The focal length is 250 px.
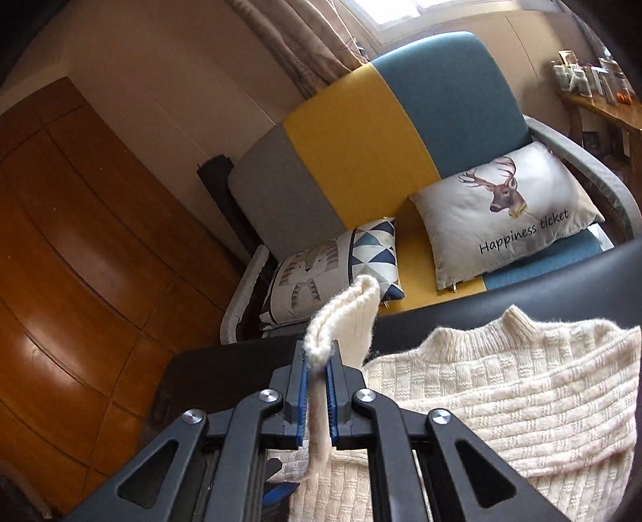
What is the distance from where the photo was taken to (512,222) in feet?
1.421

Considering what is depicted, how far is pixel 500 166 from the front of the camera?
18.69 inches

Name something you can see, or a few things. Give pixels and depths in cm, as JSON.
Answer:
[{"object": "black worktop", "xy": [522, 289], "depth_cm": 26.3}, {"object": "cream sweater", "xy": [502, 406], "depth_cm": 18.2}]

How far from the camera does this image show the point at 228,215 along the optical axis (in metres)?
1.086

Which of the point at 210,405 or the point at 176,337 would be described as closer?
the point at 210,405

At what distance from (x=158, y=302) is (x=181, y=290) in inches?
6.54

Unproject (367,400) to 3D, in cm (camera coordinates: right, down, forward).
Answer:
(1.7, 4.1, 7.4)

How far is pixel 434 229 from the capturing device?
1.948 ft

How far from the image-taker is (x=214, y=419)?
0.067 metres

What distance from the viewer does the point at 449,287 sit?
558mm

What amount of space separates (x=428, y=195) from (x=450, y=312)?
17.19 inches

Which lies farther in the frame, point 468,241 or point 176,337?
point 176,337

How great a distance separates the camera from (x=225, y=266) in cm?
150.6

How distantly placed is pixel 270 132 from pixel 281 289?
581 millimetres

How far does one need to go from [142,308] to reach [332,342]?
4.071 ft

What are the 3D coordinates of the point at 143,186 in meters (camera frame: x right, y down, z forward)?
(-1.026, -0.553, 1.129)

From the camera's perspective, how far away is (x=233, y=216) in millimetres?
1074

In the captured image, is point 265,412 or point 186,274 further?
point 186,274
